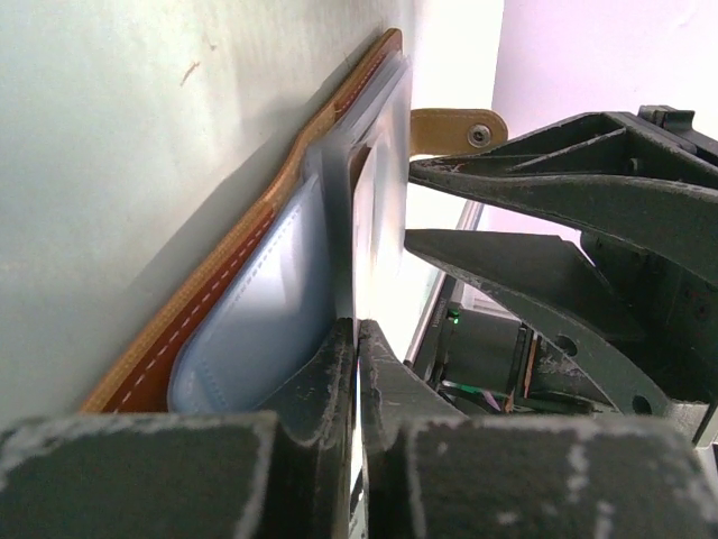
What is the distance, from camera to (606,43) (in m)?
0.50

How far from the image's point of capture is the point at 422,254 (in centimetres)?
20.1

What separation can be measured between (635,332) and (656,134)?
68mm

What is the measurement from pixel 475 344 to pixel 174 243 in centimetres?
32.9

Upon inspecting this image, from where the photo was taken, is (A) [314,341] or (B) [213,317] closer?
(B) [213,317]

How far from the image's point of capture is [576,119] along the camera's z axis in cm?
18.7

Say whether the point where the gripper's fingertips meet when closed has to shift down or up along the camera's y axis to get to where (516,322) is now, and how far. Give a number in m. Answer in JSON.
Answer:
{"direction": "down", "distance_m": 0.025}

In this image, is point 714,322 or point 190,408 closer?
point 190,408

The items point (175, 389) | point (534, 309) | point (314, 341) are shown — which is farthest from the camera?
point (534, 309)

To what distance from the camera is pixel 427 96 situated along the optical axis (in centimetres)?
23.7

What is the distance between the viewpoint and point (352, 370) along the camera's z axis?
107 millimetres

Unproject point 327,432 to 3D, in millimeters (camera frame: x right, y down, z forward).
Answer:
(-4, 23, 68)

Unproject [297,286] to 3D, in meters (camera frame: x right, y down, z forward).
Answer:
(-0.014, 0.004, 0.113)

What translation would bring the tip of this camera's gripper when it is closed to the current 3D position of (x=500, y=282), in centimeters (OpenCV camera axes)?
(5.4, -1.3, 3.3)

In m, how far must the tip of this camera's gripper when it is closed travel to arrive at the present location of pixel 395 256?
0.06

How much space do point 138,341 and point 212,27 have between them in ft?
0.18

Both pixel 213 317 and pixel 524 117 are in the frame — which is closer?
pixel 213 317

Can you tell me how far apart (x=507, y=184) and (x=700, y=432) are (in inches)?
3.73

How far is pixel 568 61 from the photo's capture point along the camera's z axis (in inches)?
20.69

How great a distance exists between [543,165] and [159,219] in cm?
14.1

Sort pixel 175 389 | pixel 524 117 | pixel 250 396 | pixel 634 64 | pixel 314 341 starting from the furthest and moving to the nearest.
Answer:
pixel 524 117, pixel 634 64, pixel 314 341, pixel 250 396, pixel 175 389

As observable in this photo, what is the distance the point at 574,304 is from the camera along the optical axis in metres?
0.17

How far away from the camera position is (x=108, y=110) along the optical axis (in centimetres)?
6.7

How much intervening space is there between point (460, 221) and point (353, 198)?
1.087 feet

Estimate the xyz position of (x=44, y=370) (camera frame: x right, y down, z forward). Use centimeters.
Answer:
(-4.3, 1.4, 6.5)

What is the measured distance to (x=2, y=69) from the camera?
53 millimetres

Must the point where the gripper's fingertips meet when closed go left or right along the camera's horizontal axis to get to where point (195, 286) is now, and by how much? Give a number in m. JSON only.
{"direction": "left", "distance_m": 0.027}
